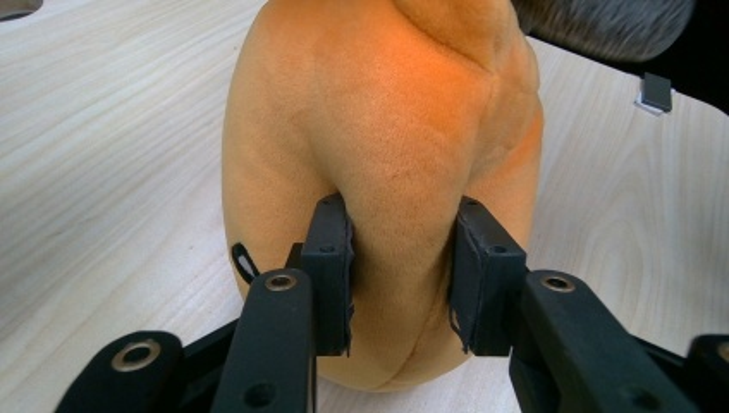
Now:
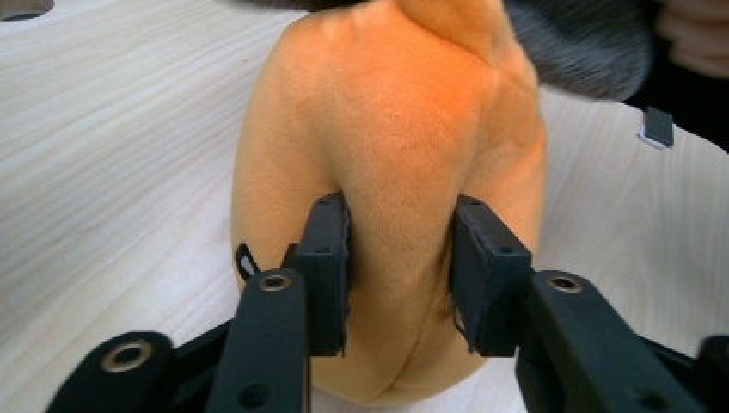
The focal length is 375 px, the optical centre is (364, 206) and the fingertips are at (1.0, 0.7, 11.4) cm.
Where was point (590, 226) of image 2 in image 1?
[585, 195]
